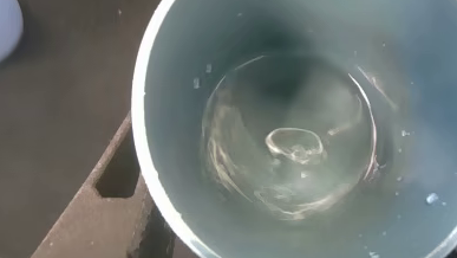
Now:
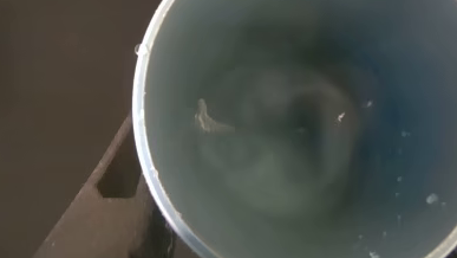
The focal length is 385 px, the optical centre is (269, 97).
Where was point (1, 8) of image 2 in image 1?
out of view
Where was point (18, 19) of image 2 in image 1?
out of view
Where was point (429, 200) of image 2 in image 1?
on the gripper
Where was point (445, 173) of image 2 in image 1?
on the gripper
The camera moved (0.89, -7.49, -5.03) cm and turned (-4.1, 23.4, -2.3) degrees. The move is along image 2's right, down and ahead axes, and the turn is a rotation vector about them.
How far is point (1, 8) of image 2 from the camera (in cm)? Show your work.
Same point in image 1: out of view, so can't triangulate
Estimated depth ~ 23.8 cm
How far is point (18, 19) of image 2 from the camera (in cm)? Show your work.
Same point in image 1: out of view, so can't triangulate
Estimated depth ~ 24.2 cm
